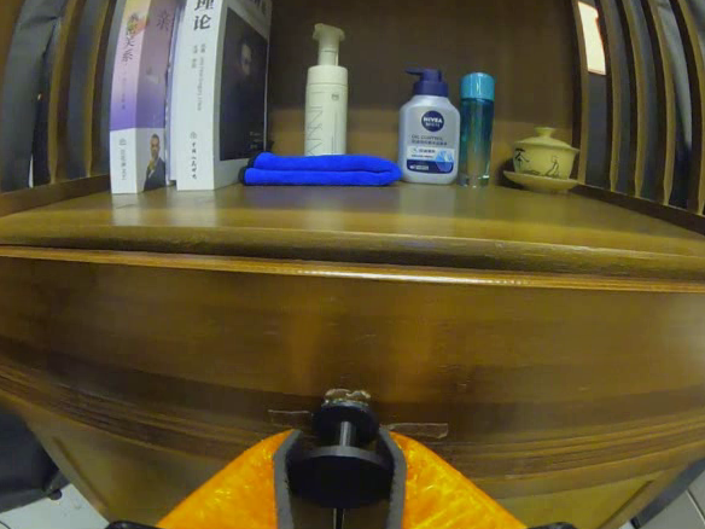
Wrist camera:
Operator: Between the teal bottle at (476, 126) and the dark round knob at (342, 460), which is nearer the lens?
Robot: The dark round knob
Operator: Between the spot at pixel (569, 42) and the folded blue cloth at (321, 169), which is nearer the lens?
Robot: The folded blue cloth at (321, 169)
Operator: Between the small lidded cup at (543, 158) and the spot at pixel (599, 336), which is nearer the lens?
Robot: The spot at pixel (599, 336)
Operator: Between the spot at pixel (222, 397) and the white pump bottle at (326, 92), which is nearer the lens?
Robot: The spot at pixel (222, 397)
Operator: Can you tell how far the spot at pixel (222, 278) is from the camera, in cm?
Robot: Approx. 14.4 cm
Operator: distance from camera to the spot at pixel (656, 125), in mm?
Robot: Approx. 269 mm
